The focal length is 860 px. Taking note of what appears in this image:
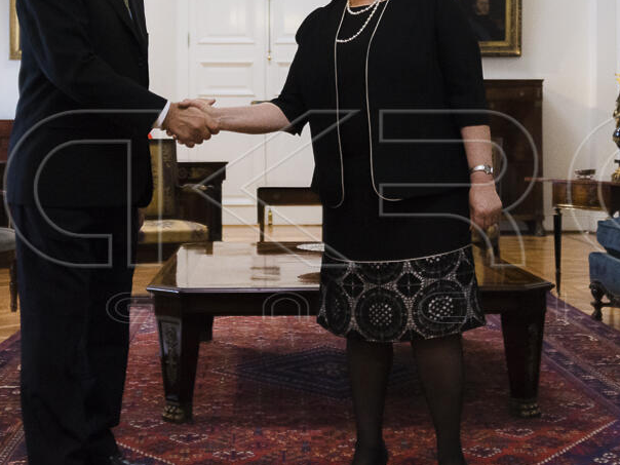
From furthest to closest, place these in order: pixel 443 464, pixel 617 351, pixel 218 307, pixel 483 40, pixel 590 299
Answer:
pixel 483 40, pixel 590 299, pixel 617 351, pixel 218 307, pixel 443 464

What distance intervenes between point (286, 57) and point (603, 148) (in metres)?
3.05

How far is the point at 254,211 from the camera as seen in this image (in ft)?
27.9

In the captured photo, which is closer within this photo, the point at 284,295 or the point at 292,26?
the point at 284,295

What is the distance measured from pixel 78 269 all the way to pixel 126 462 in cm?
56

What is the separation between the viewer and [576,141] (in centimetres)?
785

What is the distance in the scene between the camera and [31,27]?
1.84 m

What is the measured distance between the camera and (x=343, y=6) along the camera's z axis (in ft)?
6.54

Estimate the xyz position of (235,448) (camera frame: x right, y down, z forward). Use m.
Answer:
(-0.21, 0.59, 2.40)

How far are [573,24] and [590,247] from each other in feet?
6.91

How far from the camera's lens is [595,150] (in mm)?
7759

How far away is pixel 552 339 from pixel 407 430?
1.44 meters

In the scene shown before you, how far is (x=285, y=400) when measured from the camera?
286cm

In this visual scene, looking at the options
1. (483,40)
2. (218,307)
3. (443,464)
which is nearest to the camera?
(443,464)

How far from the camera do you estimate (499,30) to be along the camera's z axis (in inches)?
300

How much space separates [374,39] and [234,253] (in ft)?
5.83

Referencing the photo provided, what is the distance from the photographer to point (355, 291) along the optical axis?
1.95 meters

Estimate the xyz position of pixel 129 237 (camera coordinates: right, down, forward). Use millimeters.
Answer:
(-431, 12, 2042)

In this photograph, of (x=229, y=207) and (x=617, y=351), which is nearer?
(x=617, y=351)

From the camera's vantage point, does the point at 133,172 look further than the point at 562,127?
No

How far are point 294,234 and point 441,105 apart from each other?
5.24 meters

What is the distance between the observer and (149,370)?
3.31 meters

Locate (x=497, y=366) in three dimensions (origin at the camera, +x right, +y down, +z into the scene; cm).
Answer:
(71, 51, 334)
